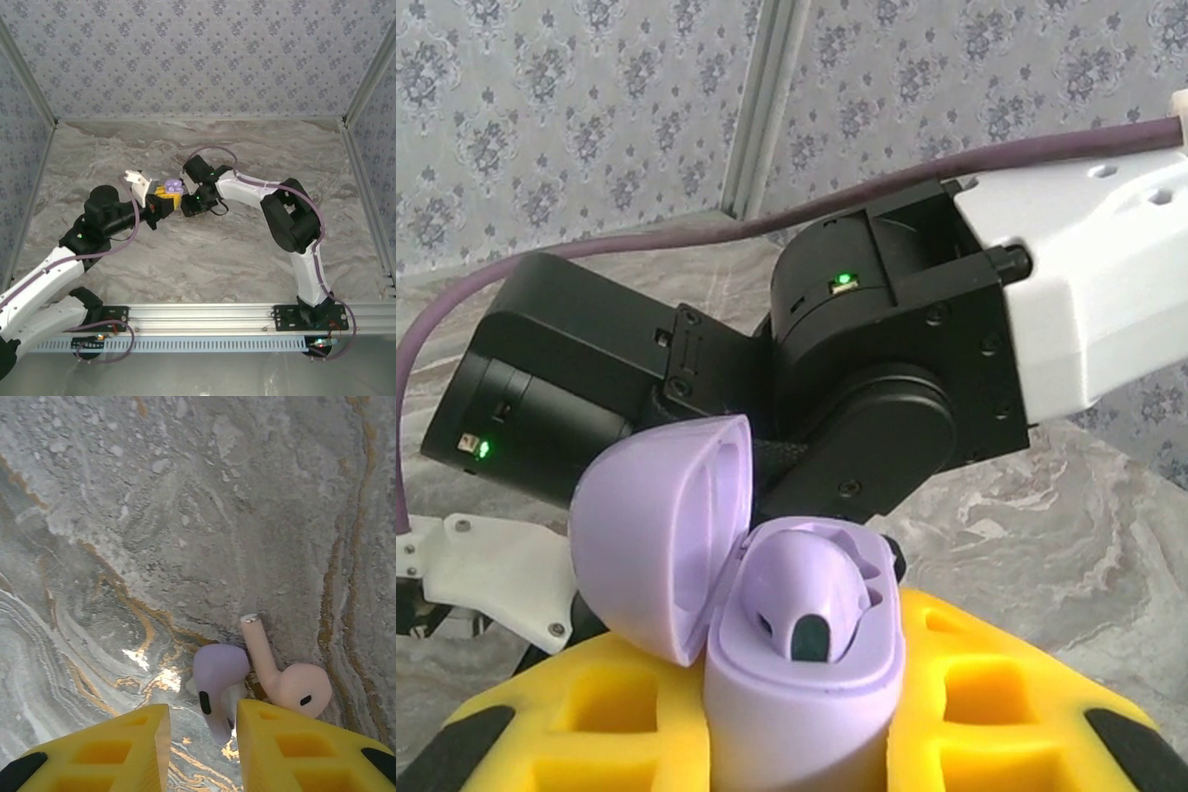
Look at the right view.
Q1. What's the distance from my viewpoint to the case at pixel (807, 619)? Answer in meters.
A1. 0.060 metres.

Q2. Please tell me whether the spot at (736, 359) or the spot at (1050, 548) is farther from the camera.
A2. The spot at (1050, 548).

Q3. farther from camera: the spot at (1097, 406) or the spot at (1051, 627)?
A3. The spot at (1097, 406).

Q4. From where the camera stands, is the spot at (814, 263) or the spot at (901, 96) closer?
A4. The spot at (814, 263).

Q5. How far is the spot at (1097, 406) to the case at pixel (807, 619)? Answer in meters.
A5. 0.760 metres.

